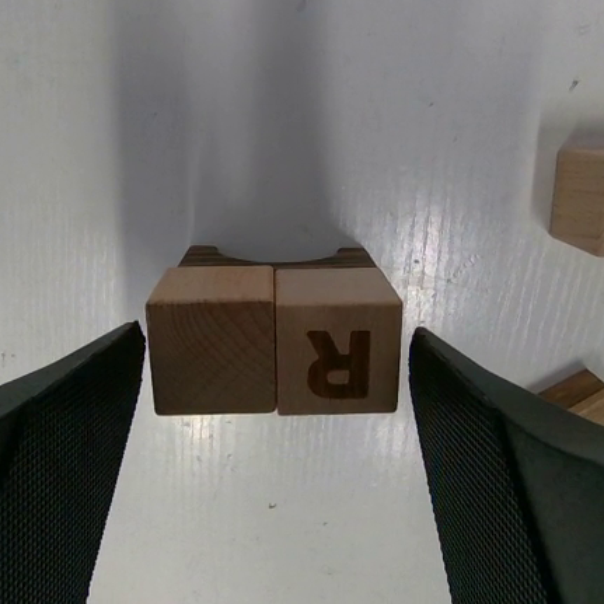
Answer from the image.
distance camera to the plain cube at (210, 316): 12.9 centimeters
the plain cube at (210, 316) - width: 3.0 centimeters
